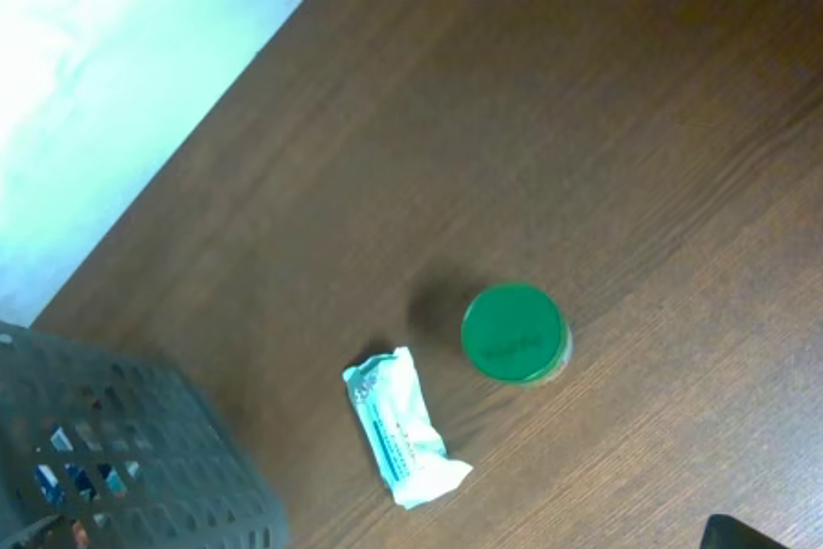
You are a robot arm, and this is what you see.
Input: If this photo were flipped upside down, would the mint-green packet at pixel x=421, y=474 appear above the green-lidded jar?
1: yes
2: no
Output: 1
Input: Turn the image a quarter turn anticlockwise: which of the green-lidded jar or the mint-green packet at pixel x=421, y=474 is then nearer the right-hand edge?
1: the mint-green packet
2: the green-lidded jar
Output: 1
